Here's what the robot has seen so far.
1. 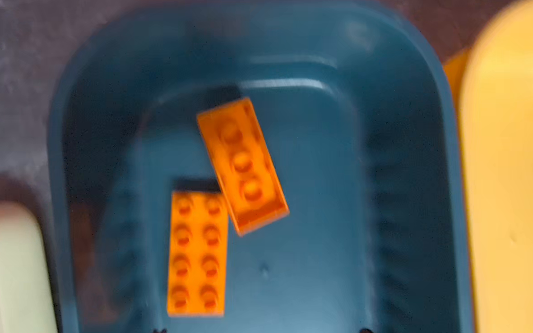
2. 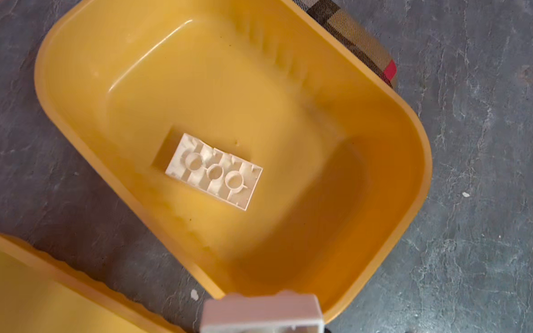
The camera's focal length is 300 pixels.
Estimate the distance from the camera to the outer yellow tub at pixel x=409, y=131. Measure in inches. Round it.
8 in

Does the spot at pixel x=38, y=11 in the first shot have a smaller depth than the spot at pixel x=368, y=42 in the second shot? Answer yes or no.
yes

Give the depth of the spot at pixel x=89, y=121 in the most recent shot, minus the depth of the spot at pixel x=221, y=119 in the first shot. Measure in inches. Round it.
2 in

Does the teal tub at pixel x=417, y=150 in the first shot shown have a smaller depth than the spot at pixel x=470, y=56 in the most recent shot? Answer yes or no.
yes

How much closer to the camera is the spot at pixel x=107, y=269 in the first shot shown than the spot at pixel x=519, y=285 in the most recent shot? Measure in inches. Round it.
4 in

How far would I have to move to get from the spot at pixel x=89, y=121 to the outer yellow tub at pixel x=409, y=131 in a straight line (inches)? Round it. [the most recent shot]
9 in

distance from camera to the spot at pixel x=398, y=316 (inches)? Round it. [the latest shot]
9 in

